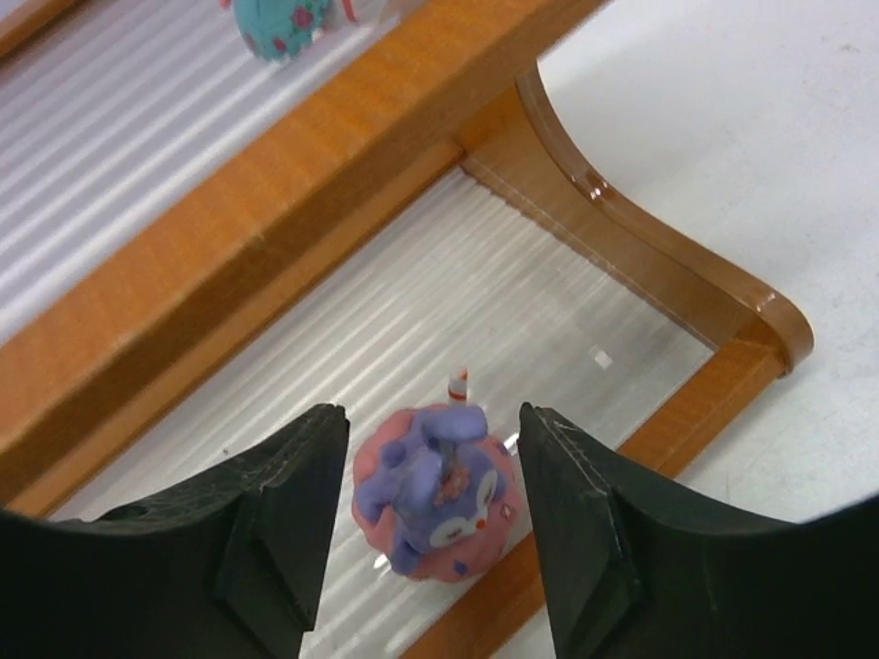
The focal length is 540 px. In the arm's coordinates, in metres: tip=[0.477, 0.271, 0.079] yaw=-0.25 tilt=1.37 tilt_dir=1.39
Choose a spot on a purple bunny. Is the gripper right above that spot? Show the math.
Purple bunny: at (437, 481)
Spot straight below the gripper: (425, 395)
Error right in the image: about 0.003 m
Error up in the image: about -0.023 m
Image right, in the arm's axes = (cos(yaw), sin(yaw)) = (cos(-0.25), sin(-0.25)) = (0.969, -0.247)
Image up, in the arm's axes = (-sin(yaw), cos(yaw)) = (0.247, 0.969)
Move = error right * image right + error up * image up = 0.003 * (0.969, -0.247) + (-0.023) * (0.247, 0.969) = (-0.003, -0.023) m
Goal = tip + move = (0.477, 0.271) + (-0.003, -0.023) = (0.474, 0.248) m
Distance to move = sqrt((-0.003)^2 + (-0.023)^2) = 0.023 m
Lined up (within 0.02 m)? 0.023 >= 0.02, so no
